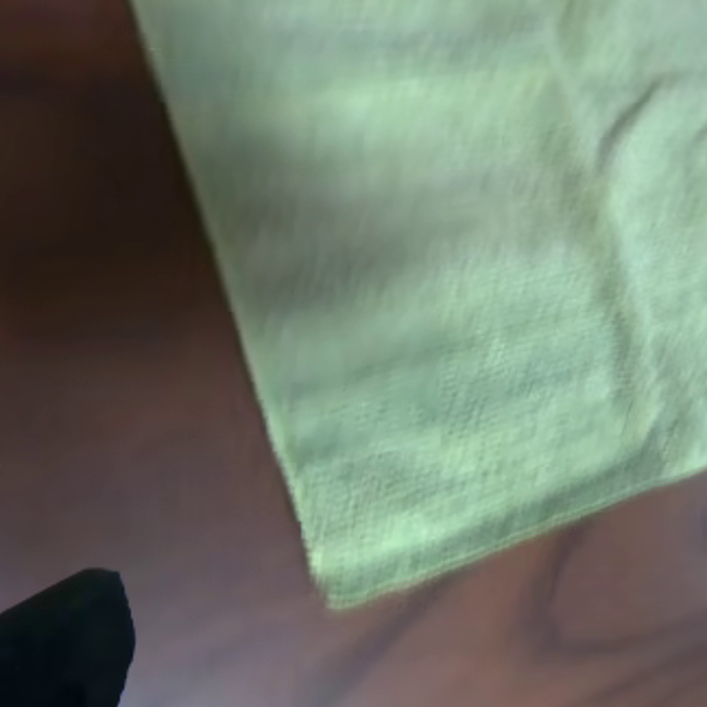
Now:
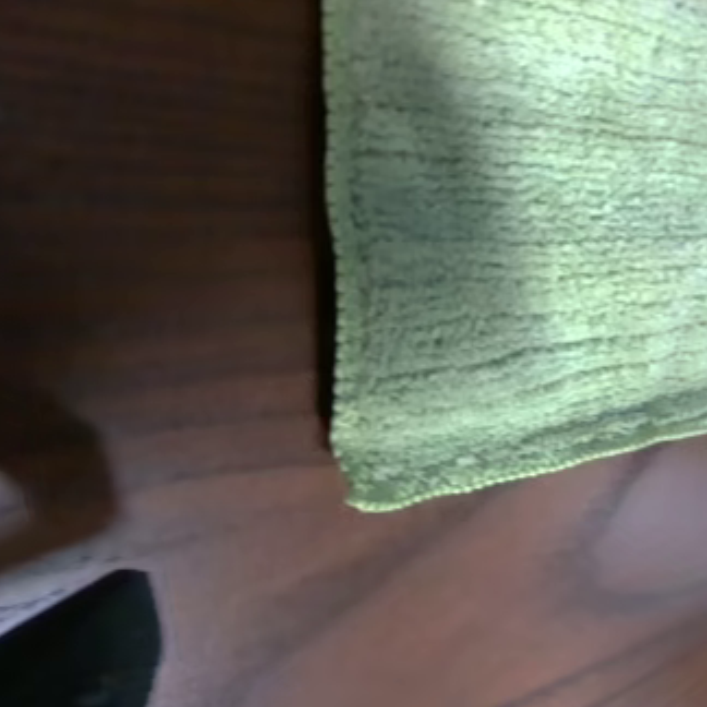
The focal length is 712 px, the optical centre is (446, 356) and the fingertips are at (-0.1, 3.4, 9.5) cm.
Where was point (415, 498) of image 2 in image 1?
[372, 596]
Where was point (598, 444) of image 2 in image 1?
[507, 537]
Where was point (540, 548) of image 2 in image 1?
[499, 617]
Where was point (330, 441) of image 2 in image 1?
[310, 576]
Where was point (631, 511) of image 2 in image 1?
[574, 577]
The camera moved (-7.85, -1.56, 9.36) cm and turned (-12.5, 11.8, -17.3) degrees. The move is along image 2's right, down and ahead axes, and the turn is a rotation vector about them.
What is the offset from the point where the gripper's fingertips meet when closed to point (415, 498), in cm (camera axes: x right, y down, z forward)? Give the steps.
In image 1: (372, 596)
Lens distortion: small
With the camera's turn undone = (372, 596) rotated by (12.5, -11.8, 17.3) degrees = (180, 387)
Parallax in x = 180 - 415 = -235 px
Pixels from centre = 180 - 446 = -266 px
Depth = (focal length · move right - pixels from centre · move ahead) / parallax = (712 · (-7.85) - (-266) · 9.36) / (-235) = (-5589.2 - (-2489.76)) / (-235) = -3099.44 / (-235) = 13.2 cm
Right of the camera = (x - centre x) · depth / focal length = (415 - 446) · 13.2 / 712 = -0.6 cm
Down from the camera = (y - centre y) · depth / focal length = (498 - 356) · 13.2 / 712 = 2.6 cm
From the fingertips = (right, down, depth) - fingertips = (-0.6, 2.6, 13.2) - (-0.1, 3.4, 9.5) = (-0.5, -0.8, 3.7) cm
Between the fingers? no
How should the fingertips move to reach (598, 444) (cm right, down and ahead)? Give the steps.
In image 1: (507, 537)
Lens distortion: small
With the camera's turn undone = (507, 537) rotated by (12.5, -11.8, 17.3) degrees = (329, 368)
Parallax in x = 329 - 598 = -269 px
Pixels from centre = 329 - 446 = -117 px
Depth = (focal length · move right - pixels from centre · move ahead) / parallax = (712 · (-7.85) - (-117) · 9.36) / (-269) = (-5589.2 - (-1095.12)) / (-269) = -4494.08 / (-269) = 16.7 cm
Right of the camera = (x - centre x) · depth / focal length = (598 - 446) · 16.7 / 712 = 3.6 cm
Down from the camera = (y - centre y) · depth / focal length = (444 - 356) · 16.7 / 712 = 2.1 cm
From the fingertips = (right, down, depth) - fingertips = (3.6, 2.1, 16.7) - (-0.1, 3.4, 9.5) = (3.7, -1.3, 7.2) cm
Between the fingers? no
